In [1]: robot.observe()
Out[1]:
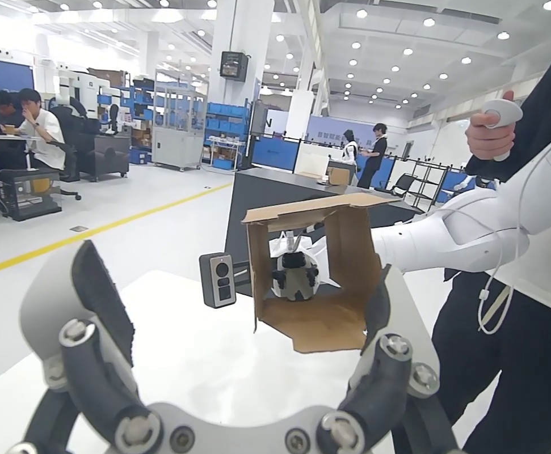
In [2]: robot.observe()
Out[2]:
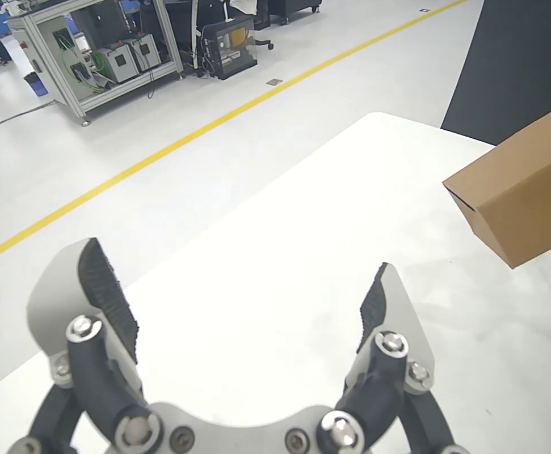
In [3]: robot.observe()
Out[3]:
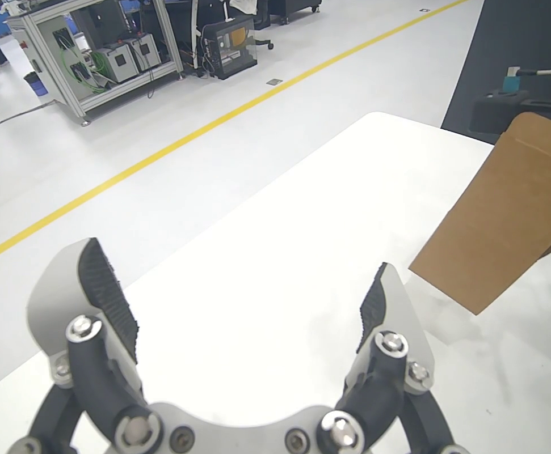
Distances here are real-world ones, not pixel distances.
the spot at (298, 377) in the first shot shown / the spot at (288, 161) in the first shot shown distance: 6.83 meters.
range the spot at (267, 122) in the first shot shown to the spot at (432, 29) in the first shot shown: 3.85 meters.
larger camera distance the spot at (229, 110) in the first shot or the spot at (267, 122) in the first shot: The spot at (267, 122) in the first shot.
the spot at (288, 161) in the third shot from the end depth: 7.03 meters.
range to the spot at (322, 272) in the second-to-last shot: 0.43 meters.
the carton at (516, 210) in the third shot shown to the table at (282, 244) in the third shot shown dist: 0.30 meters.
